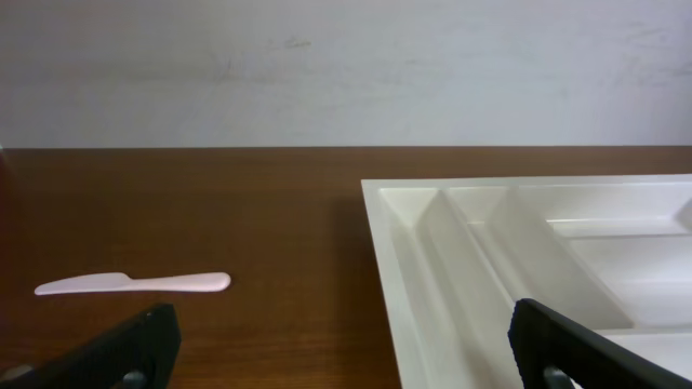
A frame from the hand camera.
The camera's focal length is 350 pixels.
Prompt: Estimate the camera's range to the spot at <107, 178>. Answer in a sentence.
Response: From the lens, the spot at <107, 178> is about 502 millimetres away.

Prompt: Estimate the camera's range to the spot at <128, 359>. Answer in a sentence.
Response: From the lens, the spot at <128, 359> is about 74 millimetres away.

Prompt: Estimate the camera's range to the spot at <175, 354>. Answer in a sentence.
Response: From the lens, the spot at <175, 354> is about 95 millimetres away.

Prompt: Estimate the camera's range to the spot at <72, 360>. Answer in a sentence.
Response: From the lens, the spot at <72, 360> is about 63 millimetres away.

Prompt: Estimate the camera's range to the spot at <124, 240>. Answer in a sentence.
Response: From the lens, the spot at <124, 240> is about 386 millimetres away.

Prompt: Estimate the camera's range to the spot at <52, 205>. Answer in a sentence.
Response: From the lens, the spot at <52, 205> is about 440 millimetres away.

